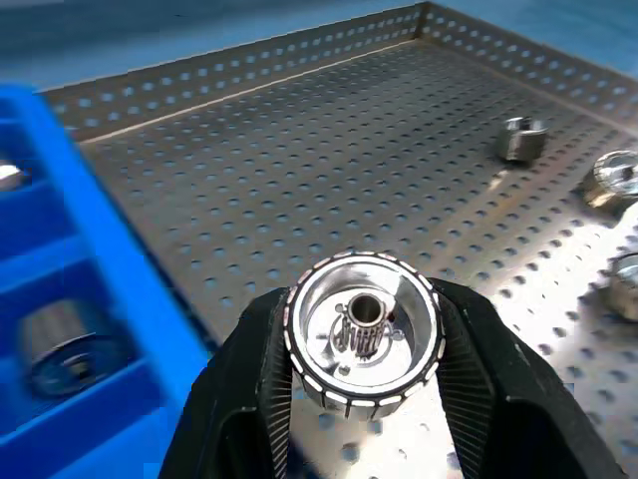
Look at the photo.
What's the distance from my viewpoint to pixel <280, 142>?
Roughly 11.7 in from the viewpoint.
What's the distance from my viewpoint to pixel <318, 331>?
Roughly 3.6 in from the viewpoint.
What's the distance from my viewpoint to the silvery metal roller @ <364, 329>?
Roughly 3.3 in from the viewpoint.
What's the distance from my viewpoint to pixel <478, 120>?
Roughly 13.7 in from the viewpoint.
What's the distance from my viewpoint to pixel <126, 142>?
Roughly 11.0 in from the viewpoint.
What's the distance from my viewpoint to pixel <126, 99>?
Roughly 11.5 in from the viewpoint.
